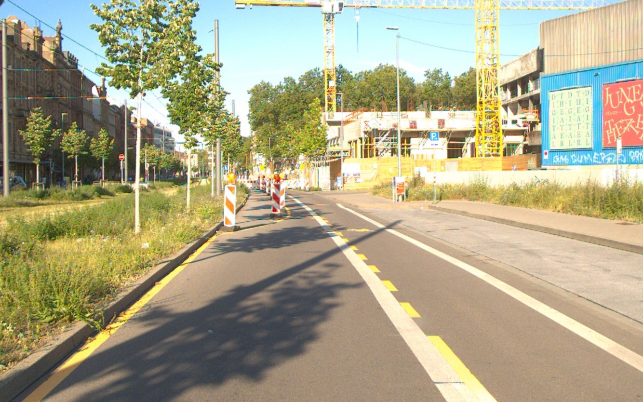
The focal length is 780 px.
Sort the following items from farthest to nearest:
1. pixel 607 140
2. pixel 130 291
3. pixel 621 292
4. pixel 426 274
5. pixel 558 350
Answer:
pixel 607 140
pixel 426 274
pixel 621 292
pixel 130 291
pixel 558 350

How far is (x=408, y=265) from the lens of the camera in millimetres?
13424

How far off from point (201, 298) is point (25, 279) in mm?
2523

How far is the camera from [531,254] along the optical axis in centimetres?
1502

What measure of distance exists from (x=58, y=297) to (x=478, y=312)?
4534 mm

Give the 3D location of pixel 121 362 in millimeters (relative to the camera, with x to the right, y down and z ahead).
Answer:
(-1623, 1253, 6394)

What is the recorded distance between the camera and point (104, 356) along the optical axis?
21.7ft

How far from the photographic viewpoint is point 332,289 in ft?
34.5

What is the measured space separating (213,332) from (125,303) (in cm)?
183

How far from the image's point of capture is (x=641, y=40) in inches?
2963

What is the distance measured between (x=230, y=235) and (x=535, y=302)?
11.2 metres

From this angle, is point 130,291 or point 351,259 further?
point 351,259

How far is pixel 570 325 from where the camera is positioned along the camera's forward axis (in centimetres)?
829

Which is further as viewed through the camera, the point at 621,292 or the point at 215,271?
the point at 215,271

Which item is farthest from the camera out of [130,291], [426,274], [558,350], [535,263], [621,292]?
[535,263]

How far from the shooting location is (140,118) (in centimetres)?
1775

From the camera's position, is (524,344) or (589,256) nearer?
(524,344)

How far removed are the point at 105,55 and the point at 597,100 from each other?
44.9 metres

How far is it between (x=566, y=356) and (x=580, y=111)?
53.2 metres

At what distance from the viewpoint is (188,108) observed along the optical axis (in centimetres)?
2739

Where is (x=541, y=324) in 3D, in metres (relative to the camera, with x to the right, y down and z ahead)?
(2.34, 1.25, 8.30)

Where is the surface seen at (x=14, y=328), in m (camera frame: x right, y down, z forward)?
(-2.71, 1.07, 6.95)

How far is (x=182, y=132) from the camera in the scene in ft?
90.5
